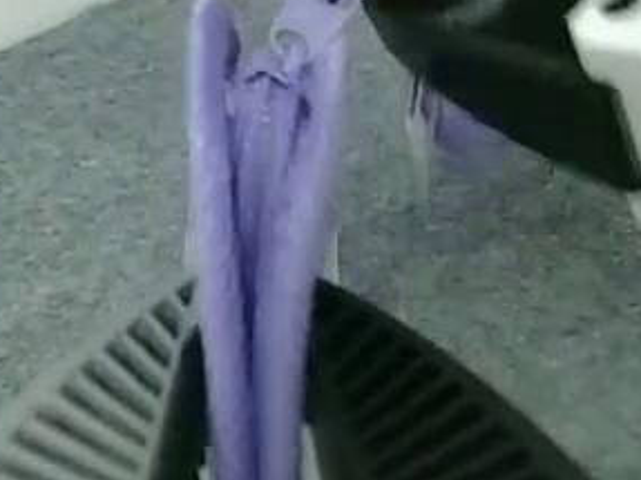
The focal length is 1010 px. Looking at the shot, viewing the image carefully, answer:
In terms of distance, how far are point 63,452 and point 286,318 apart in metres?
0.031

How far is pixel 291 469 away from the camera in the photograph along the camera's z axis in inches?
4.48

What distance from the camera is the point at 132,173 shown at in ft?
1.520

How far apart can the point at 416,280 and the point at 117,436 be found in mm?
317

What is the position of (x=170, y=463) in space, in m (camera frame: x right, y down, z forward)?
(-0.015, 0.021, 0.101)

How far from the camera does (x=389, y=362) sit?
0.113 meters

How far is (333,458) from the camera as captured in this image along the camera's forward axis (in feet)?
0.340

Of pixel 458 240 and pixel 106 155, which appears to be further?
pixel 106 155

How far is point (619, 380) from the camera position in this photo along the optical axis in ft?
1.231

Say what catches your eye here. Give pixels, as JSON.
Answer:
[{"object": "purple pouch", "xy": [262, 148]}]

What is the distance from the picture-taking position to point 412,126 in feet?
1.544

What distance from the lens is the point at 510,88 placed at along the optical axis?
0.164 meters

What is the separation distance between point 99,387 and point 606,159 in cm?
9.3

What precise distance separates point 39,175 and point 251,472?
378 mm

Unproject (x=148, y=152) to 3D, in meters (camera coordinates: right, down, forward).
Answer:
(-0.081, -0.041, 0.472)

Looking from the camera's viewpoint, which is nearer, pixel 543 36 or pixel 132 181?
pixel 543 36

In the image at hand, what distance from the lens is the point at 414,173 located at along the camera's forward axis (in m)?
0.451

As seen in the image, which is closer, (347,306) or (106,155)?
(347,306)
